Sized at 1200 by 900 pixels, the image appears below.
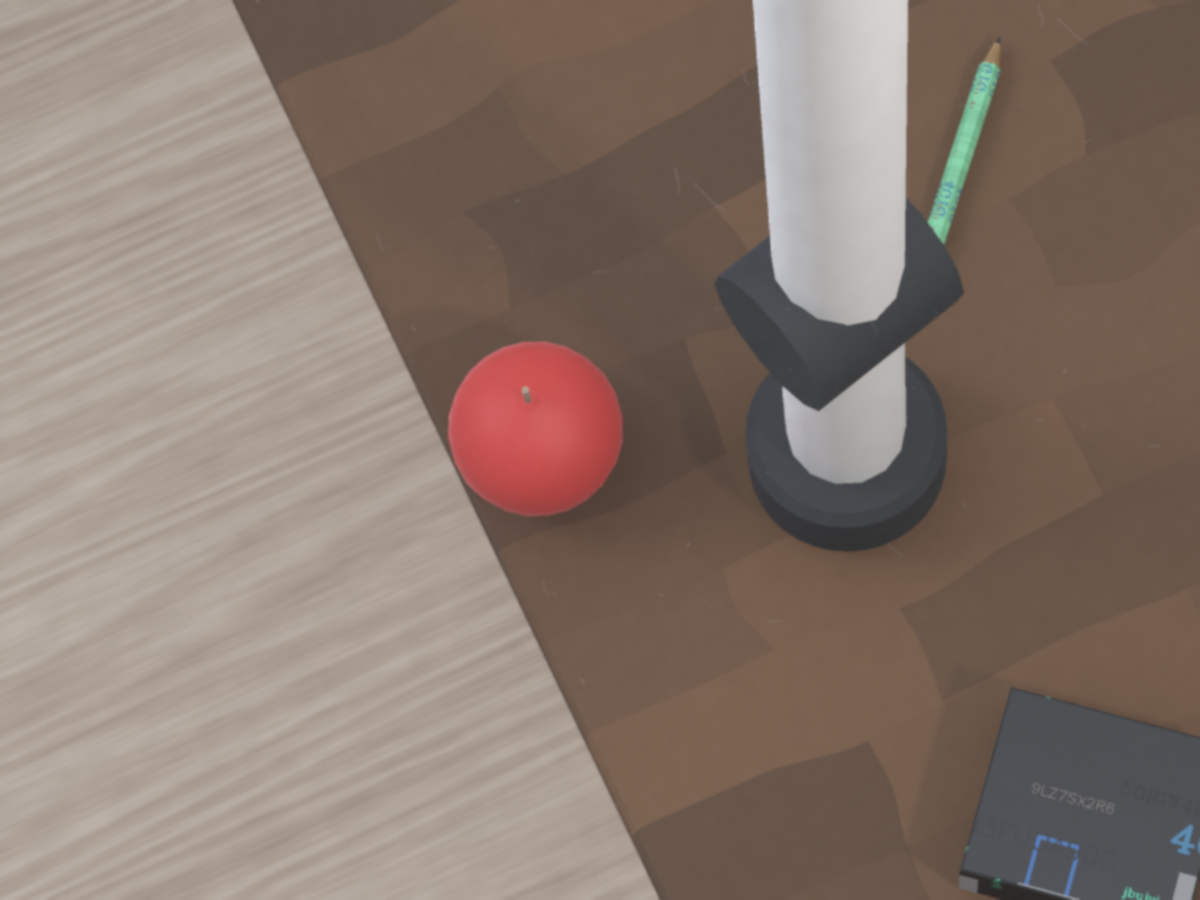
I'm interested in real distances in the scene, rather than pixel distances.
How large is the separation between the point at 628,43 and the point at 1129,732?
33.9cm

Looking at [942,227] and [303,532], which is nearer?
[942,227]

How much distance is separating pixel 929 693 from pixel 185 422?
86.0cm

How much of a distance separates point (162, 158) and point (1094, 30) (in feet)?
2.857

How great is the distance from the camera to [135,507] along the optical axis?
2.139 m

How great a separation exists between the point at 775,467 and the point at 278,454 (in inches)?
31.76

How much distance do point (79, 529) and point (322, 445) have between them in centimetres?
14.3

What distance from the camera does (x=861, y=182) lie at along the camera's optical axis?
1125 mm

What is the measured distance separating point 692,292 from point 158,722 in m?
0.742

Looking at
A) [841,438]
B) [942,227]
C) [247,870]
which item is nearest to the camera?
[841,438]

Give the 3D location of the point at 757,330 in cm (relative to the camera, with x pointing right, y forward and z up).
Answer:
(5.1, 125.0, 3.9)

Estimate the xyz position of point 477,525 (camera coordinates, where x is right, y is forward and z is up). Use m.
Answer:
(-0.068, 2.119, -0.042)

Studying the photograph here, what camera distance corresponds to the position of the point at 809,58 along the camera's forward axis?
104.4cm

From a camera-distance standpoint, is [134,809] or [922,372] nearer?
[922,372]

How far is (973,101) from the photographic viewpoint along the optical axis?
56.99 inches

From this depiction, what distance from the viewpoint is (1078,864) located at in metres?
1.323

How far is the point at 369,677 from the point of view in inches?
82.43

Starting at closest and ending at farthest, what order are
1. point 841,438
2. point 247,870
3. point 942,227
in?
point 841,438, point 942,227, point 247,870

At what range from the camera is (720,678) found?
4.544 feet

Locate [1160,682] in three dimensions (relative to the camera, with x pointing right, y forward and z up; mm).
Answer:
(201, 1372, -83)

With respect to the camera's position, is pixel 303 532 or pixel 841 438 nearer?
pixel 841 438

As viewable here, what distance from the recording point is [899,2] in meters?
1.036

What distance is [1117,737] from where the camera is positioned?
1338 mm
